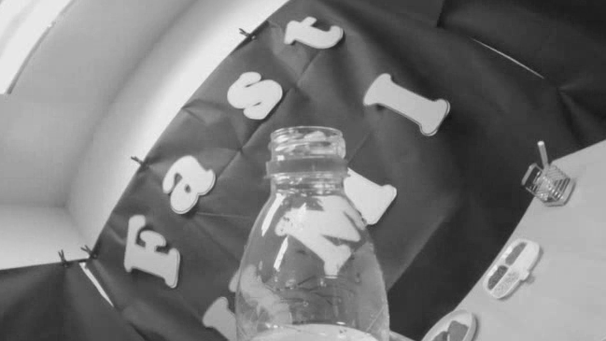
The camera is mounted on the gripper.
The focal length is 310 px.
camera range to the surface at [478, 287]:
68.4 centimeters
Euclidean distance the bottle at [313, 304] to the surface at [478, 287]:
82.6 centimeters
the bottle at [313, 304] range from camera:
8.8 centimeters
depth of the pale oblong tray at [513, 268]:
55.8 centimeters
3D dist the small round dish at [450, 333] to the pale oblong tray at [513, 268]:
23.0 centimeters
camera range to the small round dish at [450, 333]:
54.5 centimeters
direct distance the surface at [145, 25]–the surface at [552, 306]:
203.4 centimeters
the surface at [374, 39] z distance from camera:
110.6 centimeters
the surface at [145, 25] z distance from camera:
135.1 centimeters
